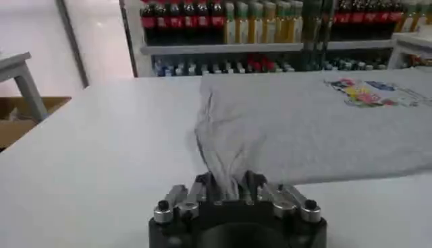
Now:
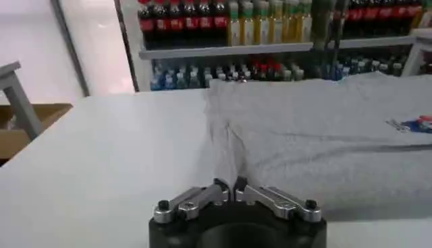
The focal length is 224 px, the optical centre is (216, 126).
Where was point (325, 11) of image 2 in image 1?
[314, 14]
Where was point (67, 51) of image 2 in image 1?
[69, 46]
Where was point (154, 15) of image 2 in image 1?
[155, 14]
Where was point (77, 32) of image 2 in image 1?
[80, 28]
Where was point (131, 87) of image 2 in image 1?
[131, 82]
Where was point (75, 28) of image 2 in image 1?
[78, 24]
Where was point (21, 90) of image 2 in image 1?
[31, 79]
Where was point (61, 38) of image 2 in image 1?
[63, 33]
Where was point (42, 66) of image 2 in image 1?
[44, 59]
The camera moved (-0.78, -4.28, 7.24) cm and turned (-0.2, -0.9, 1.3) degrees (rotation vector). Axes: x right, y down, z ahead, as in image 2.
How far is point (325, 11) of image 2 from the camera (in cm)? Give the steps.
Match in image 1: (314, 14)
Lens distortion: small
Without the rotation = (314, 14) rotated by (0.2, 0.9, -1.3) degrees = (316, 10)
Disparity in x = 316 − 325 = -9 px, too small to triangulate
Depth ≈ 102.5 cm
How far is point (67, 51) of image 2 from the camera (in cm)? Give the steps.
Match in image 1: (69, 46)
Lens distortion: small
Without the rotation = (69, 46) rotated by (0.2, 0.9, -1.3) degrees = (72, 49)
Disparity in x = 72 − 67 = 5 px, too small to triangulate
Depth ≈ 166.5 cm
